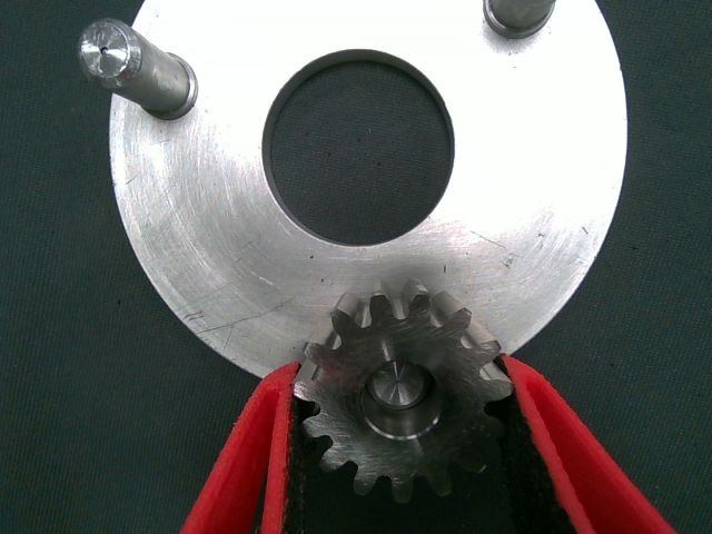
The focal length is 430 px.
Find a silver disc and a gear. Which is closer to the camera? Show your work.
Silver disc: at (510, 239), depth ≈ 11.2 cm
Gear: at (402, 377), depth ≈ 8.5 cm
Compare the depths: 8.5 < 11.2
Closer to the camera: gear
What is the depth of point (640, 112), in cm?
11.2
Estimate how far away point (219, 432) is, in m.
0.13
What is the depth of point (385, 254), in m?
0.12
